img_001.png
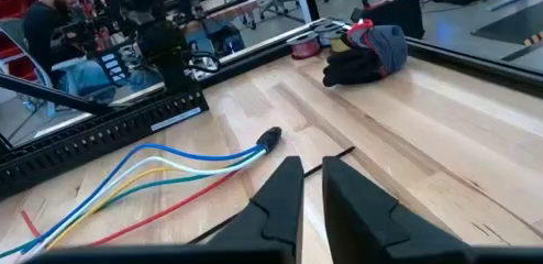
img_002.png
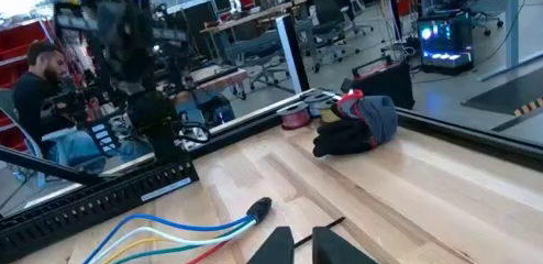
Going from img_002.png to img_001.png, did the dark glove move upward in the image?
Yes

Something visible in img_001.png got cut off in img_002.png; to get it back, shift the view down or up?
Down

